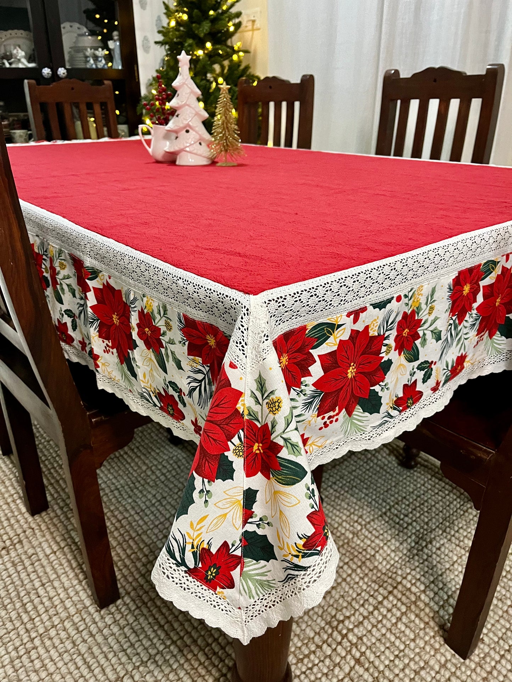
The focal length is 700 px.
the chair leg at pixel (91, 523) distance from viewpoint = 5 ft
further back: point (401, 324) or the wooden chair at pixel (444, 93) = The wooden chair at pixel (444, 93)
farther from lens, point (285, 531) or point (457, 328) = Point (457, 328)
point (173, 360) depth value = 4 ft
